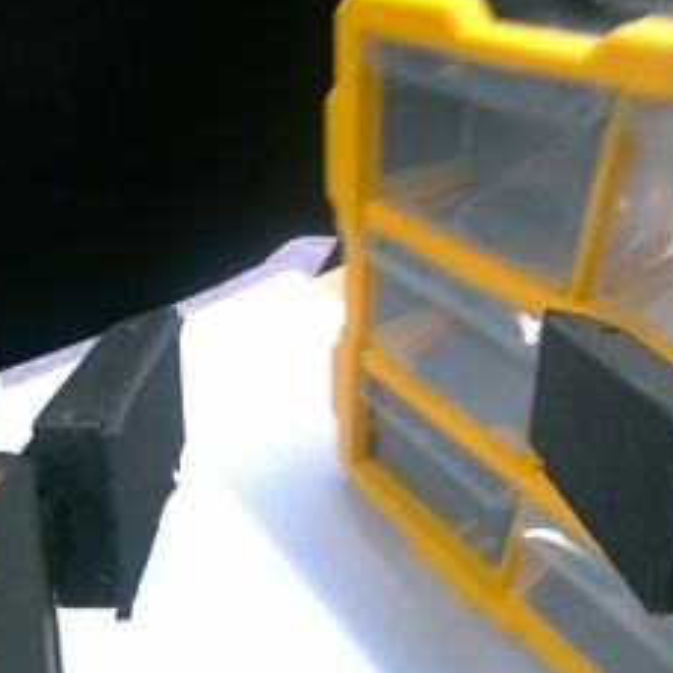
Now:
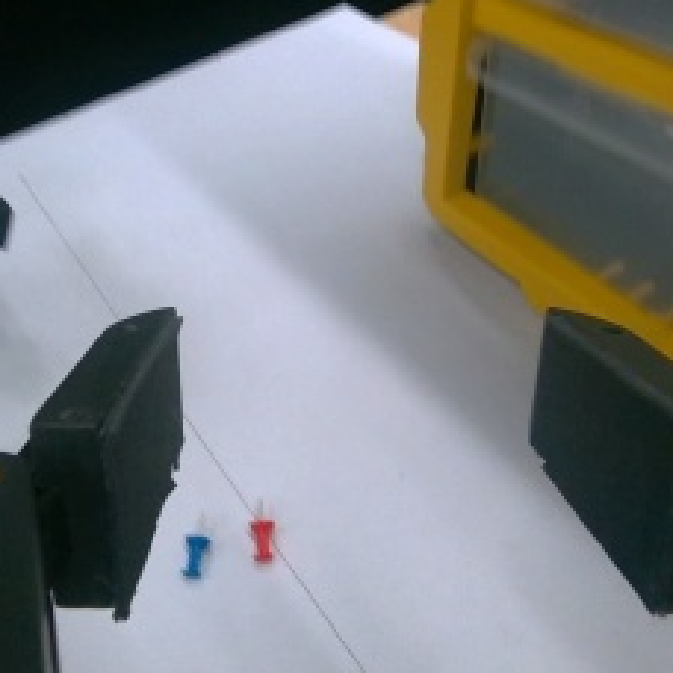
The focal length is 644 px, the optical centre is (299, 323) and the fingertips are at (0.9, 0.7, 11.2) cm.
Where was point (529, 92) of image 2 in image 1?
[398, 418]
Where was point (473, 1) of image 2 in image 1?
[360, 353]
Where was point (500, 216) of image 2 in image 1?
[391, 480]
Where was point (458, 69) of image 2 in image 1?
[354, 391]
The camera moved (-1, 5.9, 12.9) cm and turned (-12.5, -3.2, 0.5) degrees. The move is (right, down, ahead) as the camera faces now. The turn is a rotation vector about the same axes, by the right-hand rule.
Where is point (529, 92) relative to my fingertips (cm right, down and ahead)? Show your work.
Match in image 1: (398, 418)
Lens distortion: small
Corrected for the turn = (398, 418) rotated by (12.5, 3.2, -0.5) degrees = (435, 276)
Shift in y = 276 - 92 = 184 px
Pixels from centre = 276 - 323 = -47 px
Depth = (focal length * move down - pixels from centre * move ahead) / shift = (644 * 5.9 - (-47) * 12.9) / 184 = (3799.6 - (-606.3)) / 184 = 4405.9 / 184 = 23.9 cm
Right of the camera = (x - centre x) * depth / focal length = (529 - 299) * 23.9 / 644 = 8.5 cm
Down from the camera = (y - centre y) * depth / focal length = (92 - 323) * 23.9 / 644 = -8.6 cm
Offset = (right, down, depth) - fingertips = (8.5, -8.6, 23.9) - (0.9, 0.7, 11.2) = (7.6, -9.3, 12.7) cm
Between the fingers? no
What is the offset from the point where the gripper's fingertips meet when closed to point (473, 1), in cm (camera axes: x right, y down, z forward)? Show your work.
Match in image 1: (360, 353)
Lens distortion: small
Corrected for the turn = (360, 353) rotated by (12.5, 3.2, -0.5) degrees = (397, 210)
Shift in y = 210 - 1 = 209 px
Pixels from centre = 210 - 323 = -113 px
Depth = (focal length * move down - pixels from centre * move ahead) / shift = (644 * 5.9 - (-113) * 12.9) / 209 = (3799.6 - (-1457.7)) / 209 = 5257.3 / 209 = 25.2 cm
Right of the camera = (x - centre x) * depth / focal length = (473 - 299) * 25.2 / 644 = 6.8 cm
Down from the camera = (y - centre y) * depth / focal length = (1 - 323) * 25.2 / 644 = -12.6 cm
Offset = (right, down, depth) - fingertips = (6.8, -12.6, 25.2) - (0.9, 0.7, 11.2) = (5.9, -13.3, 14.0) cm
Between the fingers? no
